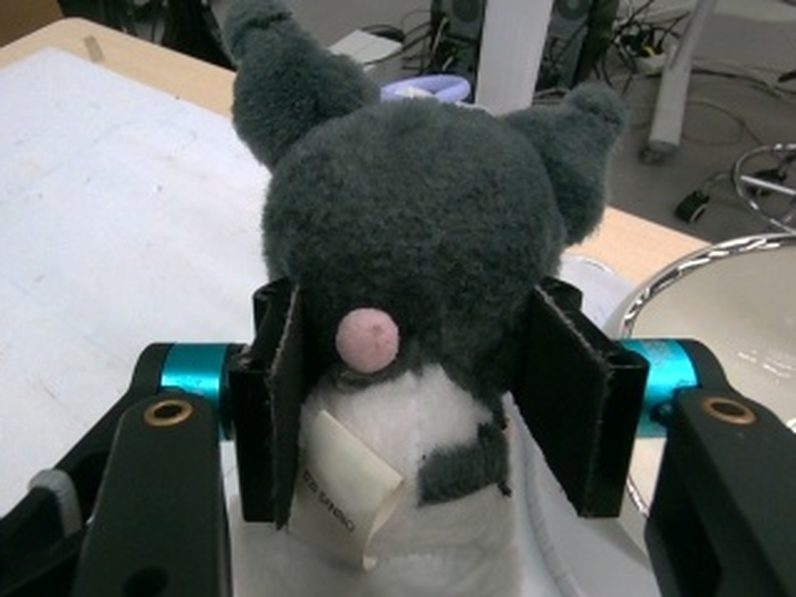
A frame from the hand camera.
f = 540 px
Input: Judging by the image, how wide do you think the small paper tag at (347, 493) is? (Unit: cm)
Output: 1.6 cm
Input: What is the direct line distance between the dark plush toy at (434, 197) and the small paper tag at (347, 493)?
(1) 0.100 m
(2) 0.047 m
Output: (2) 0.047 m
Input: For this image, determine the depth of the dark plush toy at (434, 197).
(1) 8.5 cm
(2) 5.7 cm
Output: (1) 8.5 cm
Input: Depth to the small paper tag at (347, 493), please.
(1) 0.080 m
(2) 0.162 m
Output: (1) 0.080 m
